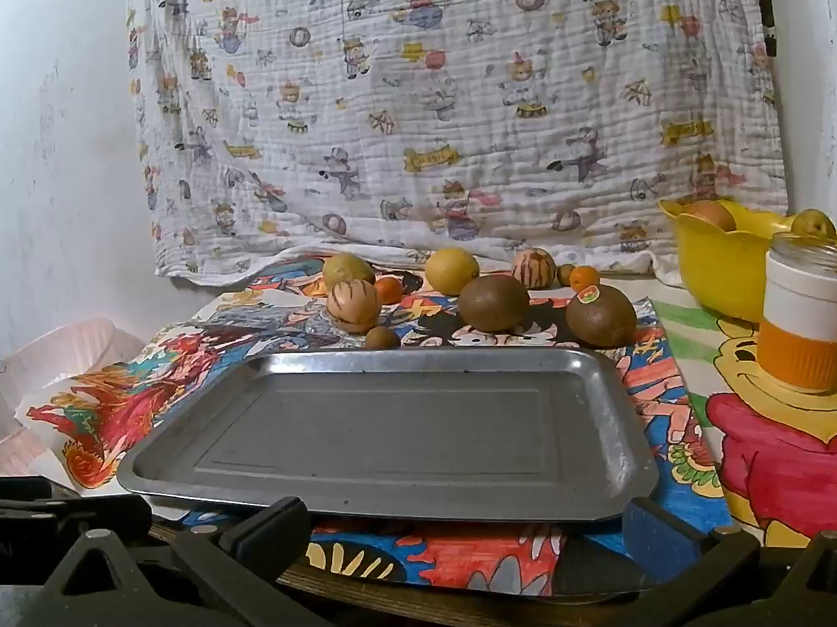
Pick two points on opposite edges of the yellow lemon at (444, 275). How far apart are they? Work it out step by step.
True size ≈ 5.7 cm
Opposite edges: (431, 288), (469, 252)
Size in pixels = √((469 − 431)² + (288 − 252)²) = 52 px
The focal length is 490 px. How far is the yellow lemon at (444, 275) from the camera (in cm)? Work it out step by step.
Distance = focal length × true size / size in pixels = 490 × 5.7 / 52 = 53.7 cm
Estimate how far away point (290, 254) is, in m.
0.655
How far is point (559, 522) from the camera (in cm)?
21.2
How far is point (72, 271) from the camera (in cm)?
87.6
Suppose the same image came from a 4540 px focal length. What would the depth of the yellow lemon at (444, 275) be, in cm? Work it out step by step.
Distance = focal length × true size / size in pixels = 4540 × 5.7 / 52 = 497.7 cm
